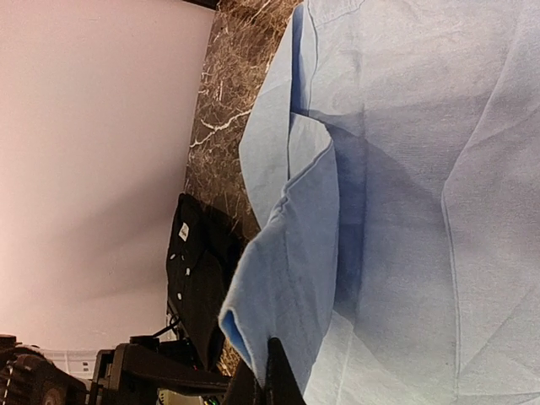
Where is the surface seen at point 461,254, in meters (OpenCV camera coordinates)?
(0.118, 0.030, 0.142)

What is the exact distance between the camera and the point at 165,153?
60.7 cm

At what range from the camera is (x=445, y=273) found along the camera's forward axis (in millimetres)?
150

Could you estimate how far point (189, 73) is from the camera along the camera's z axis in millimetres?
603

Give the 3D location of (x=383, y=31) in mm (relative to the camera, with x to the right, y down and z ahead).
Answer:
(98, -139, 192)

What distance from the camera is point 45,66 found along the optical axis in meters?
0.437

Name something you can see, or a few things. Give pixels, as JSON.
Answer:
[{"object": "light-blue sleeve", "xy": [287, 278]}]

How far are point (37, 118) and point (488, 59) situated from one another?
27.13 inches

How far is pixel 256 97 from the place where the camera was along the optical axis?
369mm

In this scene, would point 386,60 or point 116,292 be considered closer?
point 386,60

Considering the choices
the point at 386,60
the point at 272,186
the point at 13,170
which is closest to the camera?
the point at 386,60

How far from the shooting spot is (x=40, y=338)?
0.499 m

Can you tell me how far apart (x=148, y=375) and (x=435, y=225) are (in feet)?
0.651

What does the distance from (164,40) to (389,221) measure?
24.24 inches

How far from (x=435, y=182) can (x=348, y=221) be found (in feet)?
0.259

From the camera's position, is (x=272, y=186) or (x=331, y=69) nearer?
(x=331, y=69)

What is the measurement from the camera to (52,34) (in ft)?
1.407

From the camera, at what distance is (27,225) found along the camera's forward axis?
470 mm
